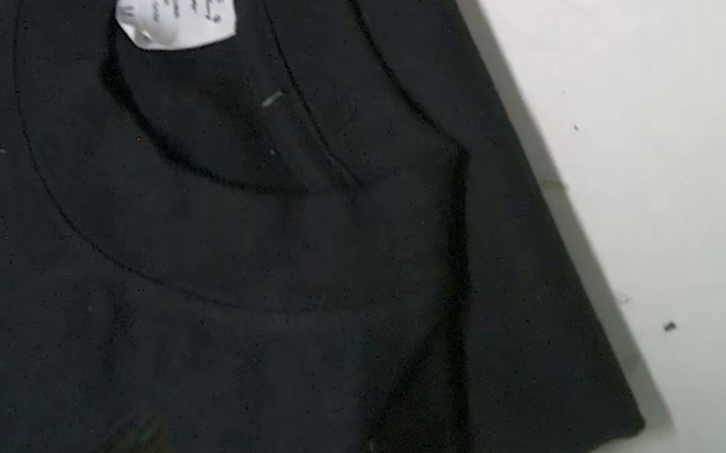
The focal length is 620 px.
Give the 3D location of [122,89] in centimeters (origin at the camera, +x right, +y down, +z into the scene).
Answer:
(-6.3, -3.6, 17.5)

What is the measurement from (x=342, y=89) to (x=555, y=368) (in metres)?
0.081

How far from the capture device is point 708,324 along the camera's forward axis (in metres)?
0.138

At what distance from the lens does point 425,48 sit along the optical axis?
155mm

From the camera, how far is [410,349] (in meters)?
0.152

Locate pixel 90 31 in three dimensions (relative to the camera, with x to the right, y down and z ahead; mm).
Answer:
(-72, -51, 176)

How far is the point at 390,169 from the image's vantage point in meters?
0.154

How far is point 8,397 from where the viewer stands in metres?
0.175

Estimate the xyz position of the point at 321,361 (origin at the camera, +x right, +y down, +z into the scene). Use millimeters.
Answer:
(-8, 27, 156)

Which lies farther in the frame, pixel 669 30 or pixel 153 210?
pixel 153 210

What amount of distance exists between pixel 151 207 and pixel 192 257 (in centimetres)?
1.6

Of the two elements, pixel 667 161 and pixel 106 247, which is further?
pixel 106 247

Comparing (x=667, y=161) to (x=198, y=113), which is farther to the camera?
(x=198, y=113)

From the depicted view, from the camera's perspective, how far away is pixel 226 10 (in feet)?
0.552

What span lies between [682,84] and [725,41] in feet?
0.052

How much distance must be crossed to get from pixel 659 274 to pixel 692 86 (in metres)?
0.045

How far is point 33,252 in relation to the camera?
0.176m

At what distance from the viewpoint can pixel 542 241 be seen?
146 millimetres

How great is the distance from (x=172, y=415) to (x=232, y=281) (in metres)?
0.030

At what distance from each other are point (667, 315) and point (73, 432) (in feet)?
0.464

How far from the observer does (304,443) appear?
156 mm
